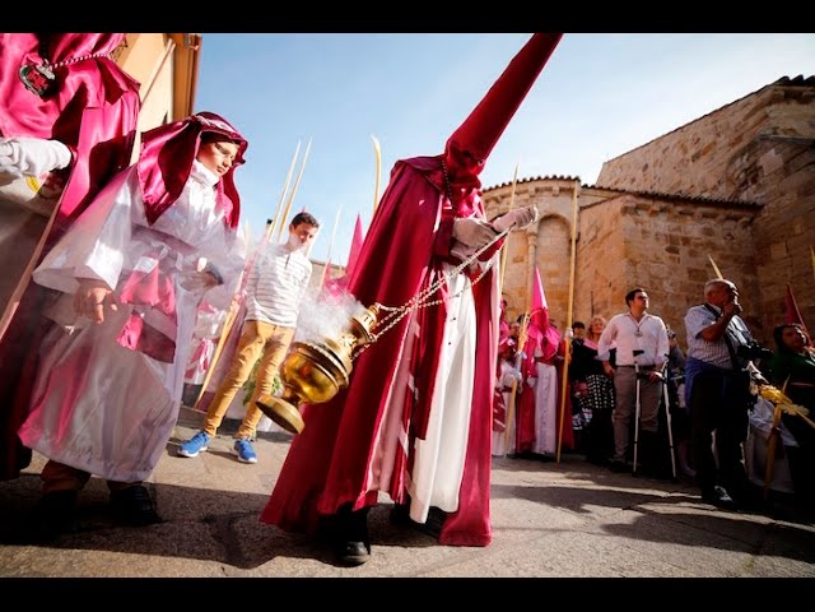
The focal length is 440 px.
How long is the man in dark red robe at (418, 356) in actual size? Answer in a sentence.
The maximum extent of the man in dark red robe at (418, 356) is roughly 2.22 meters.
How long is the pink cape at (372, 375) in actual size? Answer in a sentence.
The maximum extent of the pink cape at (372, 375) is roughly 1.39 meters.
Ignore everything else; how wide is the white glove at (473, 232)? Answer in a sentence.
Measured across, the white glove at (473, 232) comes to 0.11 meters.
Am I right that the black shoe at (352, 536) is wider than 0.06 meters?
Yes.
